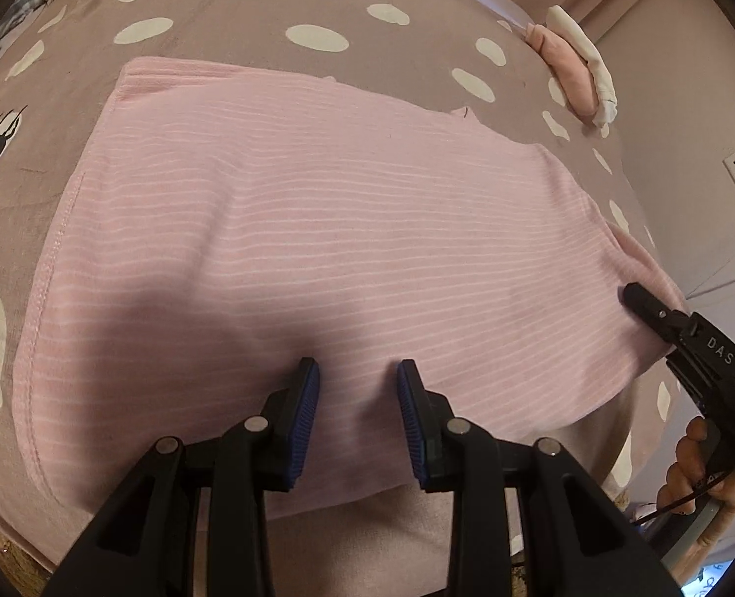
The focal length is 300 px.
depth to the spot at (369, 157) (millimeters)	160
the pink shirt near (323, 246) distance to camera (millimeters)	128
real distance the pink shirt near (323, 246) to the spot at (369, 157) (millimeters)	69
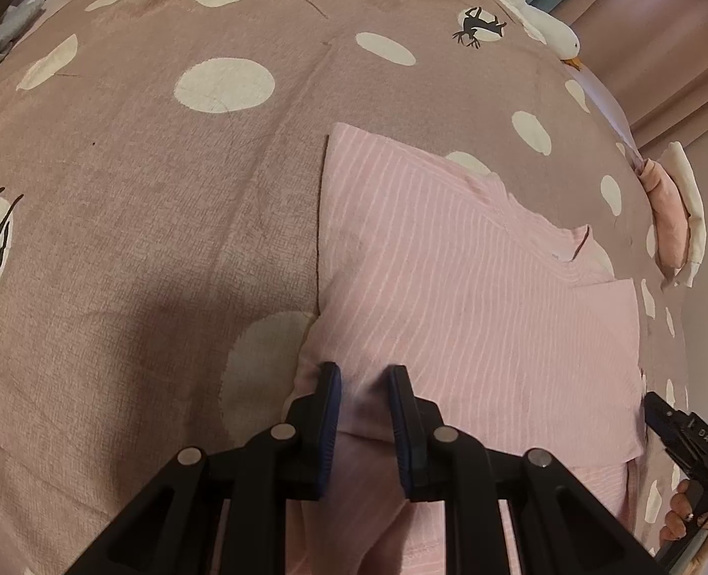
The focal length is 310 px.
depth to the spot at (392, 368) (millimeters)	119
the spotted bedspread near (141, 195) distance to camera (millimeters)	113
real distance the spot at (273, 56) to the shirt near (467, 291) (millimeters)	217
